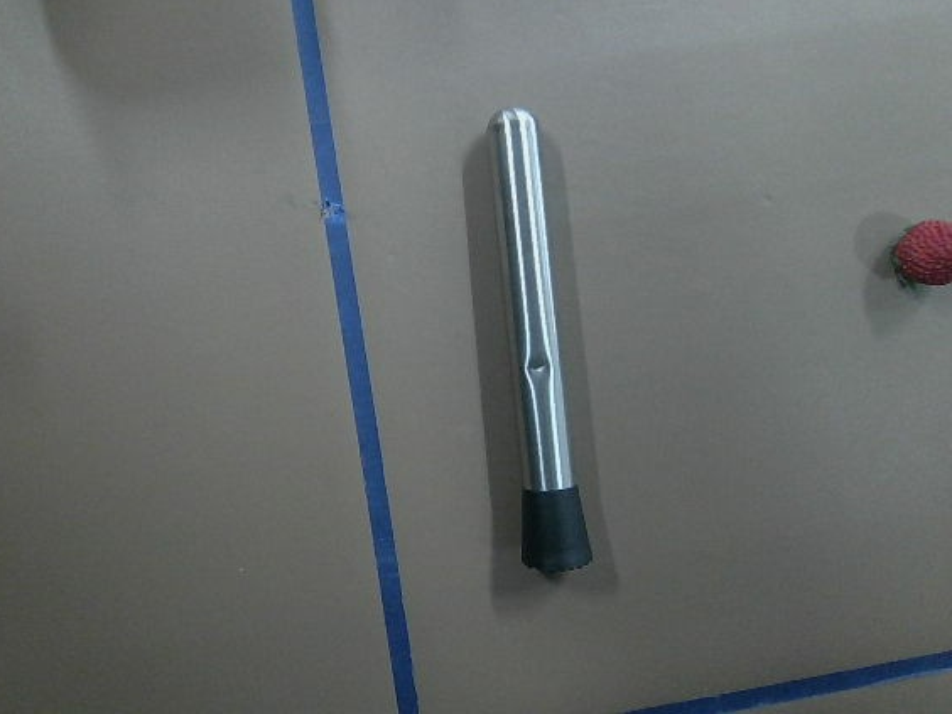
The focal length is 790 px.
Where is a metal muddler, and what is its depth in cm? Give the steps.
Position in the image: (556, 546)
Opposite edges: (499, 112), (558, 570)
Span in the image = √((558 - 499)² + (570 - 112)²) = 462 px
Physical span ≈ 20.6 cm
Distance from the camera = focal length · physical span / span in the image = 790 · 20.6 / 462 = 35.2 cm
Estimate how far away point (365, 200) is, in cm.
36.5
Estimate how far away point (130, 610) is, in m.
0.361
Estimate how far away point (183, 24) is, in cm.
35.9
